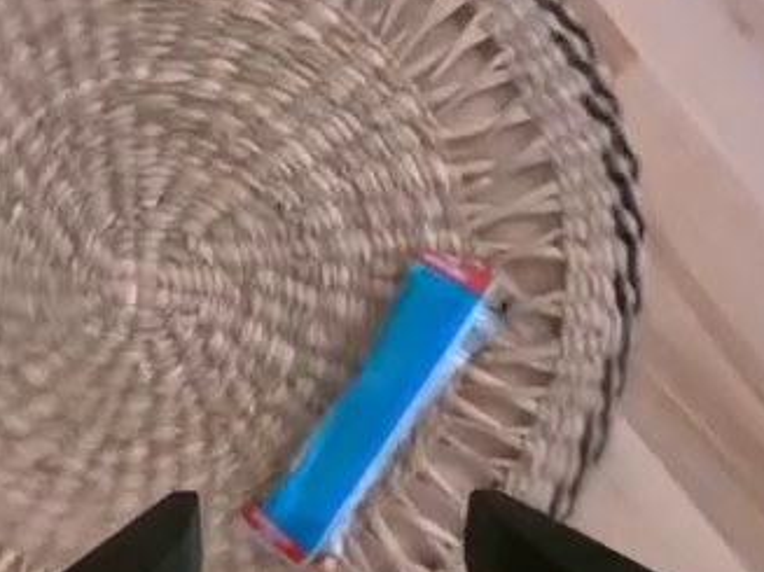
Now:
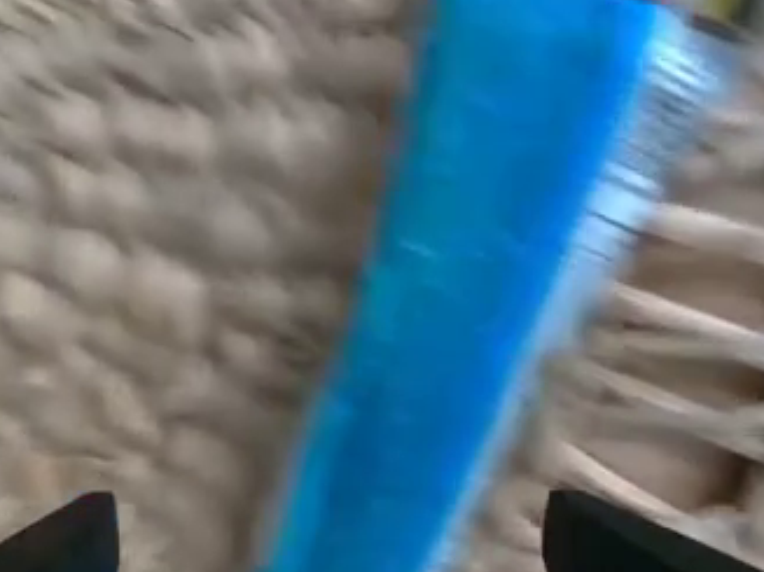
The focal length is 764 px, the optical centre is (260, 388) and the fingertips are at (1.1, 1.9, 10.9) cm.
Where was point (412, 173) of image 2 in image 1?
[382, 341]
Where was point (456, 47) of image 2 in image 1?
[411, 297]
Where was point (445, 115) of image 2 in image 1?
[399, 321]
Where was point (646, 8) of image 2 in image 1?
[473, 299]
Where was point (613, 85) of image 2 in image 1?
[458, 326]
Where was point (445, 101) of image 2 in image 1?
[401, 316]
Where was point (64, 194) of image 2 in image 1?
[252, 305]
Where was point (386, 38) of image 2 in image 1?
[388, 283]
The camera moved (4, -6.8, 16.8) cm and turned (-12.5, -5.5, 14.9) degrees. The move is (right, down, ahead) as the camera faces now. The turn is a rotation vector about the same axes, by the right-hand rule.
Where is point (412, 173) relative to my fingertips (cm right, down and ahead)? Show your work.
Match in image 1: (382, 341)
Lens distortion: too large to triangulate
Depth: about 10.3 cm
Right of the camera = (x - centre x) * depth / focal length = (412 - 260) * 10.3 / 764 = 2.0 cm
Down from the camera = (y - centre y) * depth / focal length = (173 - 388) * 10.3 / 764 = -2.9 cm
Offset = (right, down, depth) - fingertips = (2.0, -2.9, 10.3) - (1.1, 1.9, 10.9) = (0.9, -4.8, -0.6) cm
If I closed now, would that point be between the fingertips? no
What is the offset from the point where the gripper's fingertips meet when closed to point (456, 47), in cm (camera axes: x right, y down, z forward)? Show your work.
Match in image 1: (411, 297)
Lens distortion: small, but the point shifts too little to triangulate reliably
Depth: about 9.8 cm
Right of the camera = (x - centre x) * depth / focal length = (456 - 260) * 9.8 / 764 = 2.5 cm
Down from the camera = (y - centre y) * depth / focal length = (47 - 388) * 9.8 / 764 = -4.4 cm
Offset = (right, down, depth) - fingertips = (2.5, -4.4, 9.8) - (1.1, 1.9, 10.9) = (1.4, -6.3, -1.1) cm
If I closed now, would that point be between the fingertips? no
